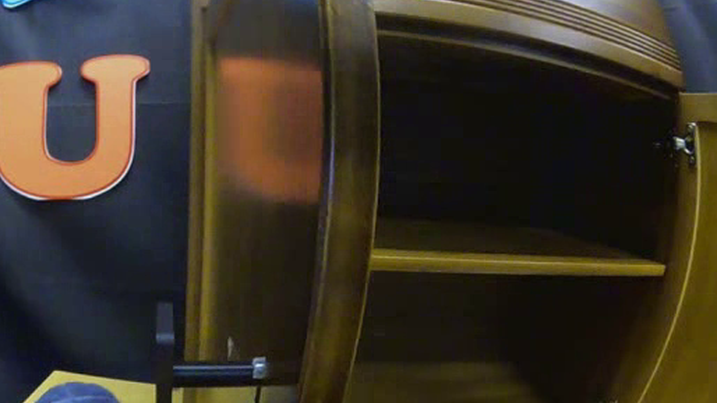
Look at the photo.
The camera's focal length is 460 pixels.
Quick check: how far is the surface at (336, 239) from the surface at (95, 211)? (Unit: millimetres)
646mm
how much further back is the surface at (119, 279) compared to the surface at (336, 239)
(Unit: millimetres)
531mm
how far away is the surface at (126, 244) from the camera in this shot
(Unit: millimetres)
648mm
Tell me which of the surface at (514, 318) and the surface at (74, 325) sits nearer to the lens.
the surface at (74, 325)
what is distance between the surface at (119, 279) and the surface at (101, 261)
(Unit: millimetres)
48mm
Could you tell me how far apart the surface at (126, 244) and the surface at (74, 325) really are? (Unit: millimetres)
205mm
How far away from the viewer does the surface at (95, 211) sit? (Unit: millimetres)
621mm
Tell me the distance from the viewpoint to the surface at (101, 261). (Unit: millimetres)
636mm
